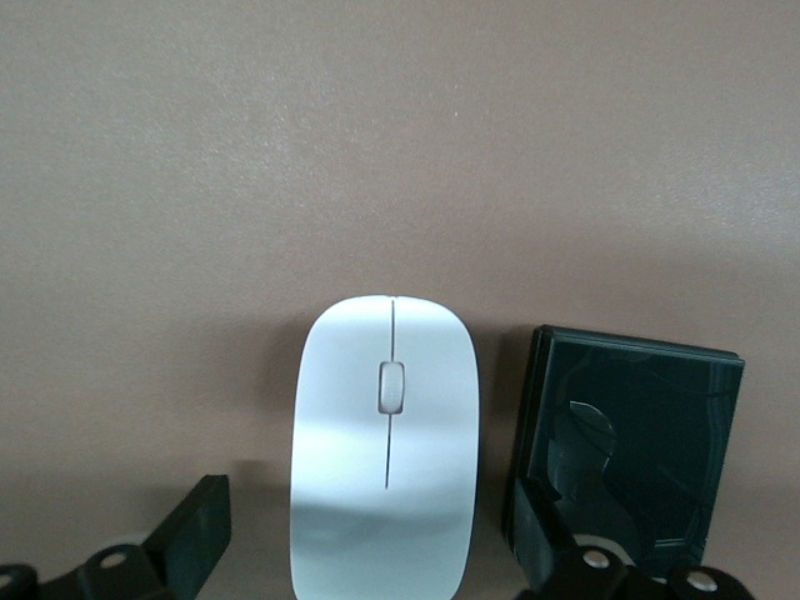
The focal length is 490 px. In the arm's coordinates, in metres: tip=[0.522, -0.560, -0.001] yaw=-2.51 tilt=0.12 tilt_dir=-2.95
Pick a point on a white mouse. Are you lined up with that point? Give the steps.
White mouse: at (385, 445)
Spot straight below the gripper: (373, 488)
Gap right in the picture: about 0.004 m
Gap up in the picture: about 0.021 m
Picture right, in the arm's axes = (cos(yaw), sin(yaw)) = (cos(-2.51), sin(-2.51)) = (-0.807, -0.590)
Picture up, in the arm's axes = (-sin(yaw), cos(yaw)) = (0.590, -0.807)
Move = gap right * picture right + gap up * picture up = 0.004 * (-0.807, -0.590) + 0.021 * (0.590, -0.807) = (0.009, -0.019) m
New position = tip + move = (0.522, -0.560) + (0.009, -0.019) = (0.531, -0.579) m
Distance to move = sqrt(0.009^2 + (-0.019)^2) = 0.021 m
Lined up (within 0.02 m)? 0.021 >= 0.02, so no
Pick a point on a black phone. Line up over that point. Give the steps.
Black phone: at (631, 438)
Spot straight below the gripper: (373, 488)
Gap right in the picture: about 0.086 m
Gap up in the picture: about 0.016 m
Picture right, in the arm's axes = (cos(yaw), sin(yaw)) = (cos(-2.51), sin(-2.51)) = (-0.807, -0.590)
Picture up, in the arm's axes = (-sin(yaw), cos(yaw)) = (0.590, -0.807)
Move = gap right * picture right + gap up * picture up = 0.086 * (-0.807, -0.590) + 0.016 * (0.590, -0.807) = (-0.060, -0.064) m
New position = tip + move = (0.522, -0.560) + (-0.060, -0.064) = (0.462, -0.624) m
Distance to move = sqrt((-0.060)^2 + (-0.064)^2) = 0.088 m
Lined up already (within 0.02 m)? 0.088 >= 0.02, so no
